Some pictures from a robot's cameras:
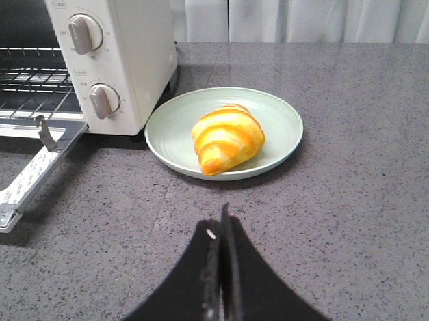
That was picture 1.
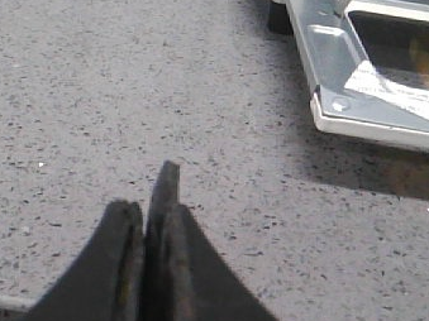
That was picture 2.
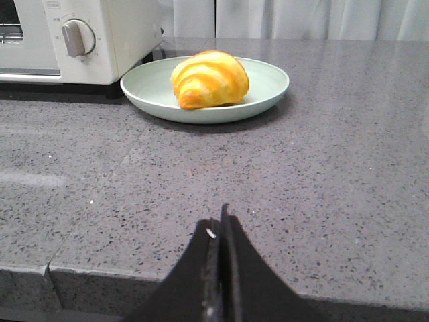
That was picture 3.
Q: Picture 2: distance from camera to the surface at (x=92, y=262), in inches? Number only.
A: 3.6
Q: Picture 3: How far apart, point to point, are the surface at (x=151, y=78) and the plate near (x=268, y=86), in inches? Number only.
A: 5.9
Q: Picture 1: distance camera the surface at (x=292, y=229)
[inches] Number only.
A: 12.7
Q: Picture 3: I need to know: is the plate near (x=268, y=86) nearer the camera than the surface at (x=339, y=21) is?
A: Yep.
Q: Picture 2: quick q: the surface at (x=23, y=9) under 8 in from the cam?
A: Nope.
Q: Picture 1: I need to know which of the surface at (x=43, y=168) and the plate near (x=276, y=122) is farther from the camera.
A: plate near (x=276, y=122)
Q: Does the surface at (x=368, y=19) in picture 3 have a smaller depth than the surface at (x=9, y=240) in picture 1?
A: Nope.
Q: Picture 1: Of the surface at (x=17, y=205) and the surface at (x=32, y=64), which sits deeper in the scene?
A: surface at (x=32, y=64)
